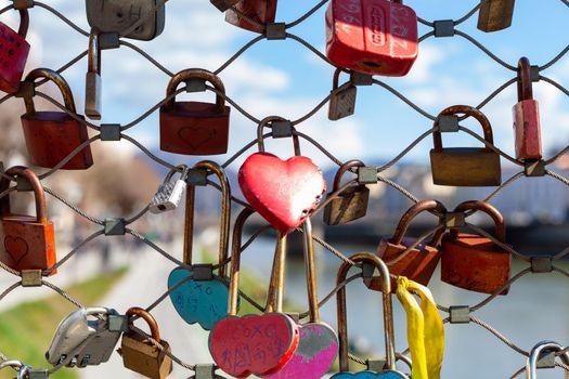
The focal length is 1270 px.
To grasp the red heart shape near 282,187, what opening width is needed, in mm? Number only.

46

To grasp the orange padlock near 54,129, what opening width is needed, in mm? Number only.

36

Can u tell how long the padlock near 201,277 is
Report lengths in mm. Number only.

94

